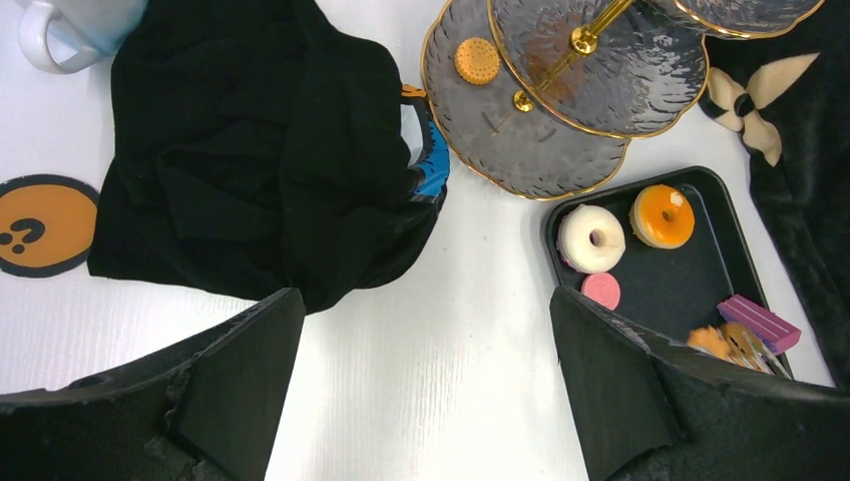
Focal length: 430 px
**Would a rightward sideways sweep of the gripper, in the camera's view, be the direction that could clip the white mug?**
no

**Which side of the white mug is its near side to the gripper, right or left, as the camera sees it?**
right

